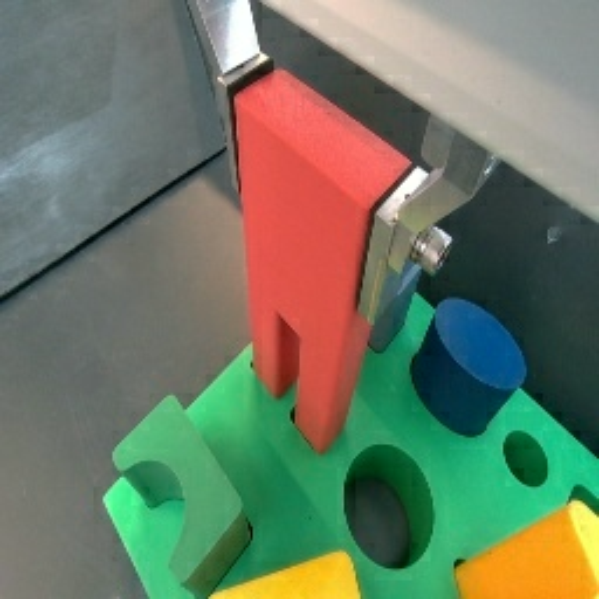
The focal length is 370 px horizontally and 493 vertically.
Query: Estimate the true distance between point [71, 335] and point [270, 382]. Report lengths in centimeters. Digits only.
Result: 19.8
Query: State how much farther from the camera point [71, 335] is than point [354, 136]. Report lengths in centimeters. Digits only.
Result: 19.4
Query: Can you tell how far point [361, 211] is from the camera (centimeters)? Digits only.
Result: 11.1
